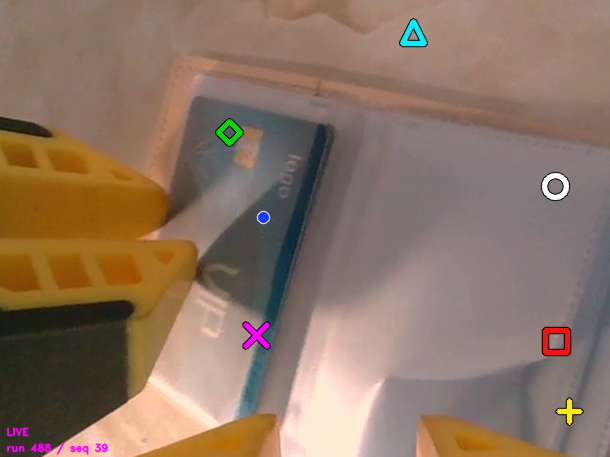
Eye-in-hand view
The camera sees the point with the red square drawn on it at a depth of eleven centimetres.
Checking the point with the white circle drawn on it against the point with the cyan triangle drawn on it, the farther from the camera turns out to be the point with the cyan triangle drawn on it.
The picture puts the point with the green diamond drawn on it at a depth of sixteen centimetres.
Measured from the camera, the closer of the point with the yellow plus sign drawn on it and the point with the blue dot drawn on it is the point with the yellow plus sign drawn on it.
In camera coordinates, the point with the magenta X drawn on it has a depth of fifteen centimetres.
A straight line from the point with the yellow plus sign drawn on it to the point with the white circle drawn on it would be five centimetres long.
